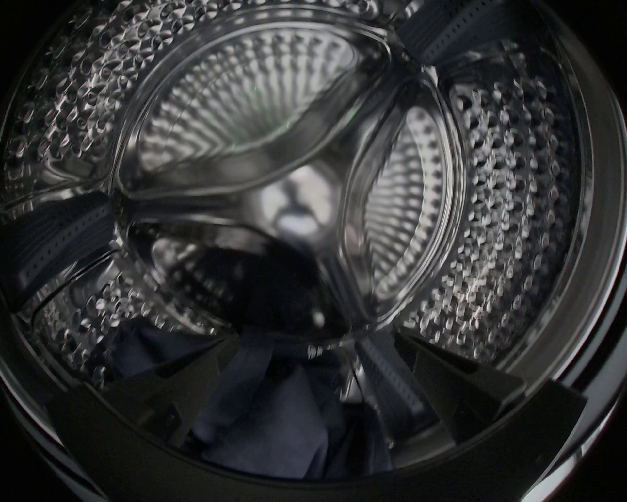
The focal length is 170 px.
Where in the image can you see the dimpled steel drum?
(516, 196)

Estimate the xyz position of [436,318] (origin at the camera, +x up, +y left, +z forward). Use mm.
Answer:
(-100, -179, 201)

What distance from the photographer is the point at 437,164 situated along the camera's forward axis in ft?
0.667

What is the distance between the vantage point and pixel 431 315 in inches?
8.29

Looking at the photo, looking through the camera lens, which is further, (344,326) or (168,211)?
(344,326)

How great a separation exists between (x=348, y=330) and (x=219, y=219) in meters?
0.252

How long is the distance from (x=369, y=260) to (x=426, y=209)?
0.142m

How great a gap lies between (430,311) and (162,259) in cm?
40.1

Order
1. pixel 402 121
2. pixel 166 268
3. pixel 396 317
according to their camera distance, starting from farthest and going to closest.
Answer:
pixel 396 317, pixel 166 268, pixel 402 121

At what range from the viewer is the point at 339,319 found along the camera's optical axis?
25.4cm

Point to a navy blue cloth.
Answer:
[261, 425]

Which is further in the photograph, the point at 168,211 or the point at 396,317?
the point at 396,317

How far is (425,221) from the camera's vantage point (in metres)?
0.247

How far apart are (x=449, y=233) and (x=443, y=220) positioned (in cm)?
2.3

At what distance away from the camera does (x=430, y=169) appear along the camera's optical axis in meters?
0.214

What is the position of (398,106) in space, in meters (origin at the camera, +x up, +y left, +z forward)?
(0.155, -0.092, 0.136)

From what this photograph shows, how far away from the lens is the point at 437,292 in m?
0.218

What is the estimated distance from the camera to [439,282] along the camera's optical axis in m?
0.222

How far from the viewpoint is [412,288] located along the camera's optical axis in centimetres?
25.8
